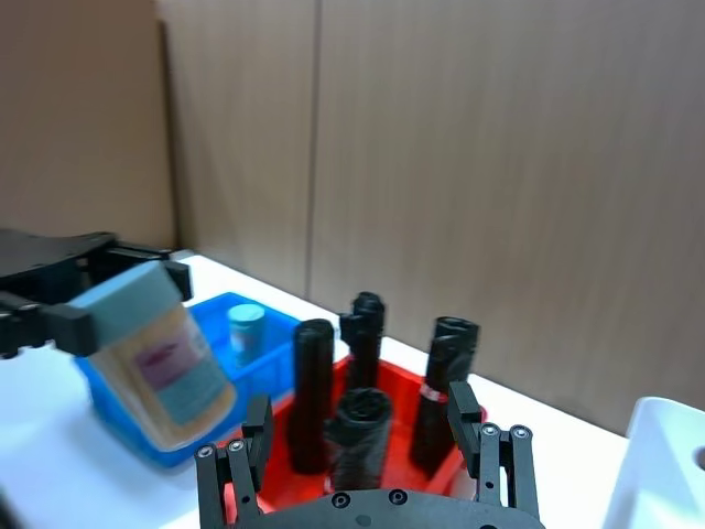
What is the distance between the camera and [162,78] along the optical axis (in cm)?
86.5

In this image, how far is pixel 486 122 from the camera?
21.17 inches

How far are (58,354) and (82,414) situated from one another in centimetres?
14.6

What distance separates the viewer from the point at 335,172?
0.697 m

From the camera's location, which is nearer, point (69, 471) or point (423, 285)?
point (69, 471)

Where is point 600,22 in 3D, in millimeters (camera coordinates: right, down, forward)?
(258, -250, 442)

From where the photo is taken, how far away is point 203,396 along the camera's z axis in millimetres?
205

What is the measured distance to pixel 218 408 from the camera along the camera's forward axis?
0.693 ft

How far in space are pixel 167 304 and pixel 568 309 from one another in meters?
0.493

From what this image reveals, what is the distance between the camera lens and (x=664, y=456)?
1.390 ft

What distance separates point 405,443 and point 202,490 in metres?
0.406

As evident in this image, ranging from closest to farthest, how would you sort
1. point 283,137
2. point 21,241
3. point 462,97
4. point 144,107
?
point 21,241
point 462,97
point 283,137
point 144,107

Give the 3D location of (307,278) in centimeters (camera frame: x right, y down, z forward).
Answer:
(-7.8, 2.4, 79.6)

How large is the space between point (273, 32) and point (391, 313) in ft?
1.606

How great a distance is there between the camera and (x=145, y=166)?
34.91 inches

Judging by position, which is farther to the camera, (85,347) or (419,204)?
(419,204)

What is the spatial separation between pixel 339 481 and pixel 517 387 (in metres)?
0.380

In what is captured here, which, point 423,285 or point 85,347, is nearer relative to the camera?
point 85,347

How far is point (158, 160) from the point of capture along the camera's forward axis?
2.970 ft

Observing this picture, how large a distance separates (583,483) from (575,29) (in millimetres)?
487

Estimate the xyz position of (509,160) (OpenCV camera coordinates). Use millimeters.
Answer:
(196, -129, 533)

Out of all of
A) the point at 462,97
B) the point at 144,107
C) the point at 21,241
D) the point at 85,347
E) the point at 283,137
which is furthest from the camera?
the point at 144,107

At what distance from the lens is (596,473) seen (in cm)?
47.7
